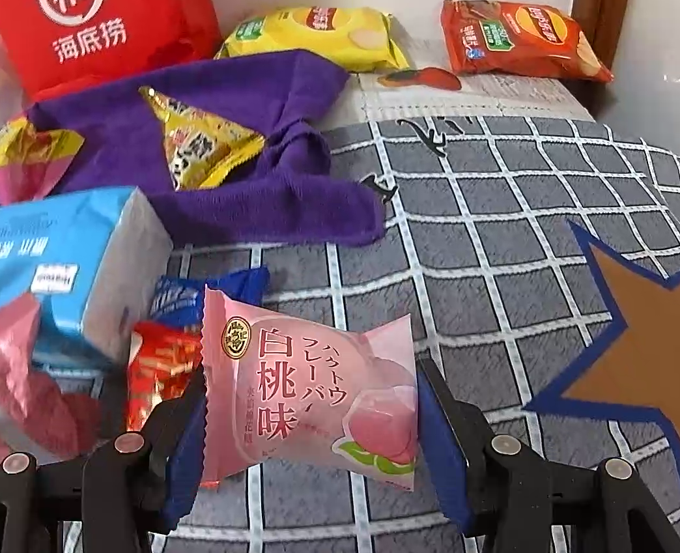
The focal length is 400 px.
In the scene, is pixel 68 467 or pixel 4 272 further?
pixel 4 272

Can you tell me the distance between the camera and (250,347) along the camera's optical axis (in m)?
0.11

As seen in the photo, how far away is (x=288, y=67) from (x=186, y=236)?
0.20m

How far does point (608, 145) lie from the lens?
274 millimetres

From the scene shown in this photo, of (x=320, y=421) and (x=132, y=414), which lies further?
(x=132, y=414)

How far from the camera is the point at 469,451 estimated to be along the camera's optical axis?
0.07 m

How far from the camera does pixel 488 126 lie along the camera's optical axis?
0.28 meters

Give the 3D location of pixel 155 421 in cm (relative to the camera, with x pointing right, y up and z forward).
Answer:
(-4.1, -3.3, 7.9)

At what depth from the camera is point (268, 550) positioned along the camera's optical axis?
0.13 metres

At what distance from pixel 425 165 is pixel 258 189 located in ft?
0.39

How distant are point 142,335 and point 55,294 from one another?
1.76 inches

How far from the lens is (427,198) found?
237mm

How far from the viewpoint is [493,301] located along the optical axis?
7.64 inches

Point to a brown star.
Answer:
[662, 348]

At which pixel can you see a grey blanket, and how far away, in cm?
(506,225), 22.5 cm

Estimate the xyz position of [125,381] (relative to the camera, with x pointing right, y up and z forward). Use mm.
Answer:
(-107, -54, 177)

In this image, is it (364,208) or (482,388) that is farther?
(364,208)

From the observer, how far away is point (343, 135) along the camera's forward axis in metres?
0.28

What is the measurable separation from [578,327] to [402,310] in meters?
0.09
